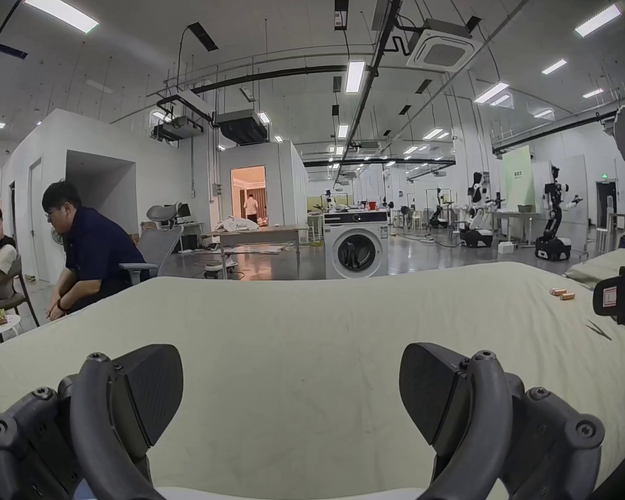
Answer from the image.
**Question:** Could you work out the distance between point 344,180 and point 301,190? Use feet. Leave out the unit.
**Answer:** 5.2

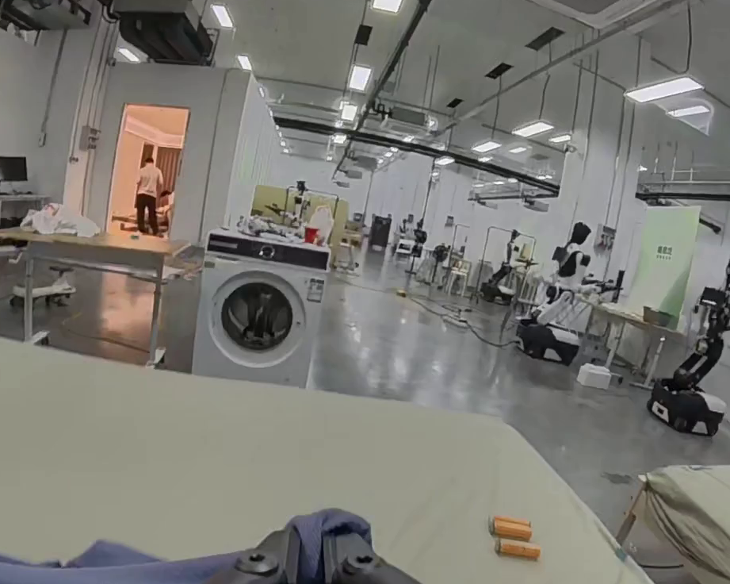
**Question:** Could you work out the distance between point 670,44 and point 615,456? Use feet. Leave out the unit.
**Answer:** 22.9

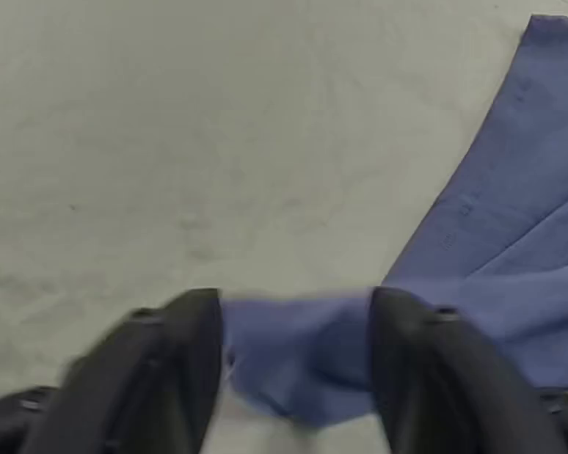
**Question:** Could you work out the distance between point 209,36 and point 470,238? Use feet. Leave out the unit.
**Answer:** 0.9

